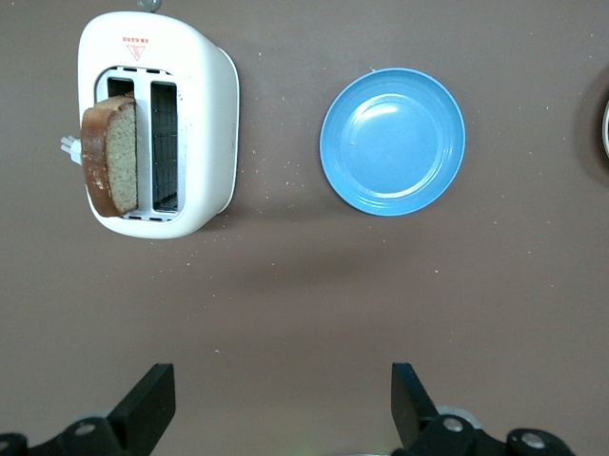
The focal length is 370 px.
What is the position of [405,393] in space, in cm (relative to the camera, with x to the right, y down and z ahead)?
(3.3, 5.5, 12.5)

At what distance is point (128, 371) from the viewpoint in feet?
2.043

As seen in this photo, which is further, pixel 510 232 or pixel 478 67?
pixel 510 232

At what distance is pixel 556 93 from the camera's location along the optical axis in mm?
509

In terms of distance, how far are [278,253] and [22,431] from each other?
0.570 m

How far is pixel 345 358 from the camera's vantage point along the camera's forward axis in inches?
24.33

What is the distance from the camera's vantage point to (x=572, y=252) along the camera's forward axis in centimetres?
57.2

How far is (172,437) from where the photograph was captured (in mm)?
660

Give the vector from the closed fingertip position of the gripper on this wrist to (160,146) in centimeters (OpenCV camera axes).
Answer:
(-14.7, -15.4, 22.9)

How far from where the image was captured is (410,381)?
0.131 m

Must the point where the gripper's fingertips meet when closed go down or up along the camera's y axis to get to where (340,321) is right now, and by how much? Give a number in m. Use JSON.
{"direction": "down", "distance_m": 0.083}

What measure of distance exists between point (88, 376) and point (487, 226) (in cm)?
70.0

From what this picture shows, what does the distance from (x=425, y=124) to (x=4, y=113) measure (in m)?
0.586

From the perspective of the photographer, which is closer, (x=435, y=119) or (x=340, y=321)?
(x=435, y=119)

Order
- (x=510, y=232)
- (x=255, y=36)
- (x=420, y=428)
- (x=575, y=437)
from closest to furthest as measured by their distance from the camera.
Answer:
1. (x=420, y=428)
2. (x=255, y=36)
3. (x=510, y=232)
4. (x=575, y=437)

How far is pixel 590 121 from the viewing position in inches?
20.44

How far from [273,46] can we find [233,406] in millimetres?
581

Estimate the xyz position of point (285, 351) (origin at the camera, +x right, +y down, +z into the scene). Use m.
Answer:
(-0.036, 0.198, 0.613)

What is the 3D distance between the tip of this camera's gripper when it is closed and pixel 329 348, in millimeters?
470

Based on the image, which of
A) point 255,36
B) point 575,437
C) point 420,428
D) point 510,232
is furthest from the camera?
point 575,437

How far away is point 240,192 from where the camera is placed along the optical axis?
54.2 cm

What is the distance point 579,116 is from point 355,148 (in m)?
0.320

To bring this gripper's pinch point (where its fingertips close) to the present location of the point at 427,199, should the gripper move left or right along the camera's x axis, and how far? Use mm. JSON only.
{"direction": "right", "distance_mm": 181}

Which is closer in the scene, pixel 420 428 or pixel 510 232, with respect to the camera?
pixel 420 428

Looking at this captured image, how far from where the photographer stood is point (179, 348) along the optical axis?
61.1 centimetres

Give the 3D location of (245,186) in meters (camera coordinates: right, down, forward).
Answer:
(-0.092, -0.067, 0.540)

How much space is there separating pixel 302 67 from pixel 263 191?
0.586 ft
